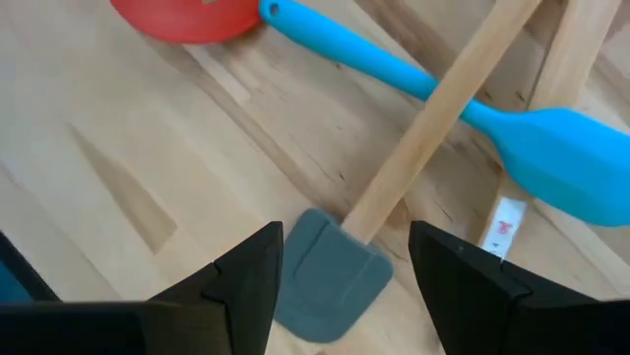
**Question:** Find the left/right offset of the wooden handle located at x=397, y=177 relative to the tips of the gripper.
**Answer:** Roughly 0.028 meters to the right.

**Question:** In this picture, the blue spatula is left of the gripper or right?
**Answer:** Right for the blue spatula.

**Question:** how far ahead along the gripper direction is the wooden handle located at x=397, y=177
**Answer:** It's 0.055 meters.

